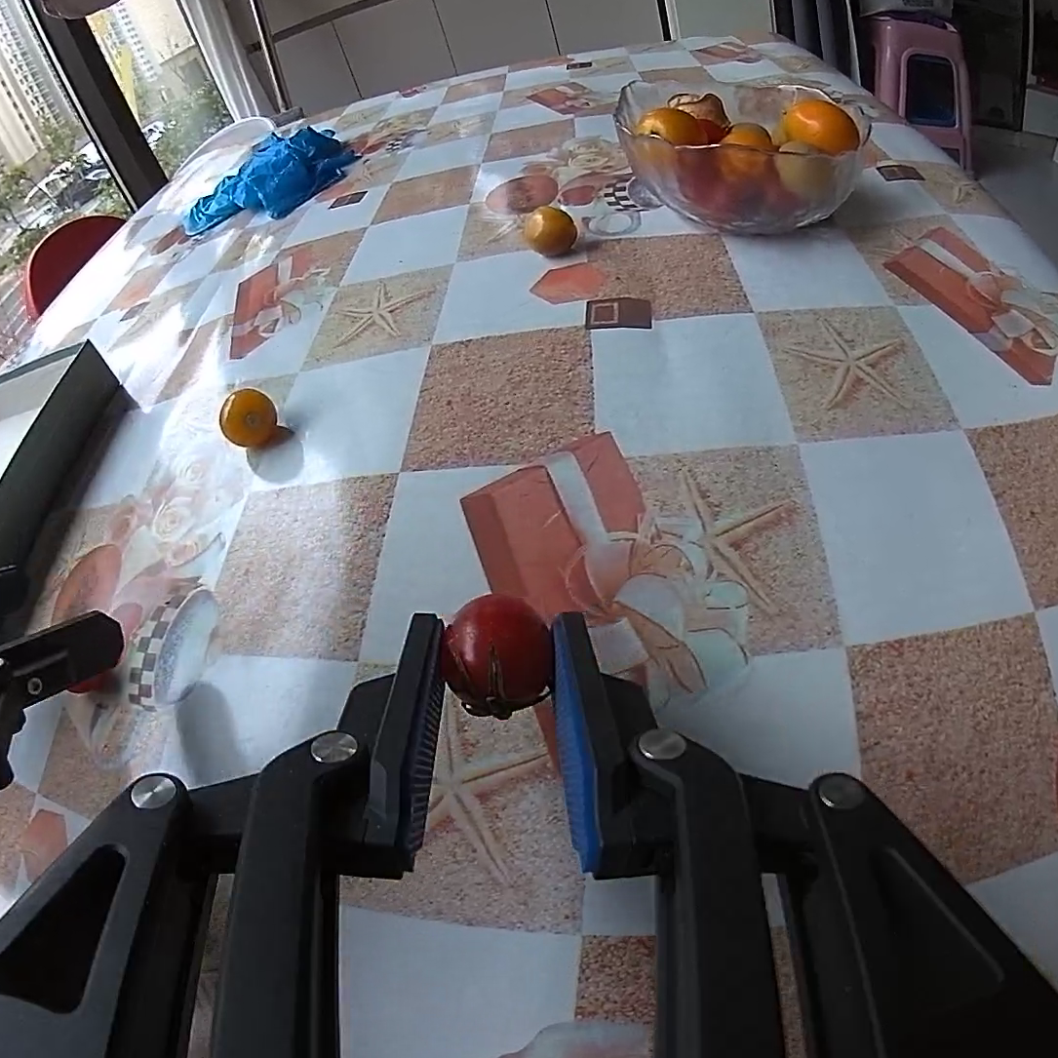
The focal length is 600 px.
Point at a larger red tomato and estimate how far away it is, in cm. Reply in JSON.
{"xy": [494, 663], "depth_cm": 10.5}
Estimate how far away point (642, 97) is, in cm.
26.0
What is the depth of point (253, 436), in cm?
22.1
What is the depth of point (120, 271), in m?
0.45
